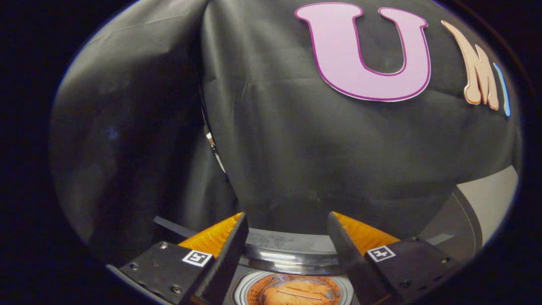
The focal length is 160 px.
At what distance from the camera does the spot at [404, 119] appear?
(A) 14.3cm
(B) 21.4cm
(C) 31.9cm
(B) 21.4cm
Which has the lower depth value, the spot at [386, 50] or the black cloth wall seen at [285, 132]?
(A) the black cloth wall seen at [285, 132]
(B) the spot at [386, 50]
(B) the spot at [386, 50]
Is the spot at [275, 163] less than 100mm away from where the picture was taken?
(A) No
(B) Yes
(A) No
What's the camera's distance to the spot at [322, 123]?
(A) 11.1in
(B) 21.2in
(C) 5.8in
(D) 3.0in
(A) 11.1in
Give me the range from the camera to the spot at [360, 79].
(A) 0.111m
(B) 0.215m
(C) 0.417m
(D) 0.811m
(B) 0.215m
